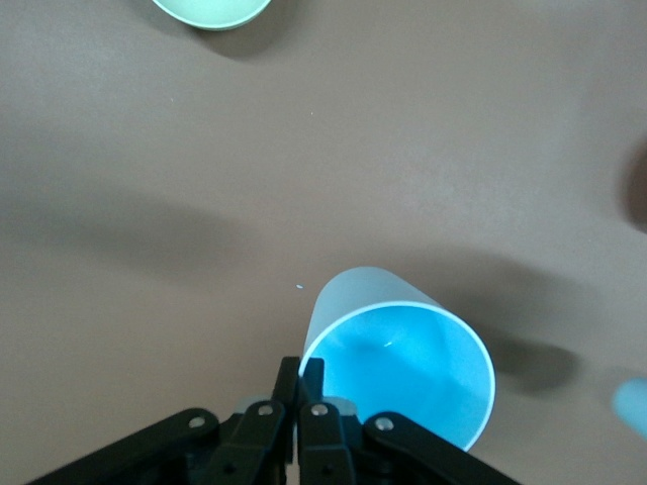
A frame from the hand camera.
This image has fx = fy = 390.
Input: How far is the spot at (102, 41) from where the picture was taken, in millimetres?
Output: 380
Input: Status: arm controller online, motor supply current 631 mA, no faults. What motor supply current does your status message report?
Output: The reported motor supply current is 631 mA.
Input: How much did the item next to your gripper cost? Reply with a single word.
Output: Unknown
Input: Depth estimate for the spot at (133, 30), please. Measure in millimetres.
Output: 381
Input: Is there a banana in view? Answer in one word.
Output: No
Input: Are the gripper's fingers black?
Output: Yes, your gripper's fingers are black.
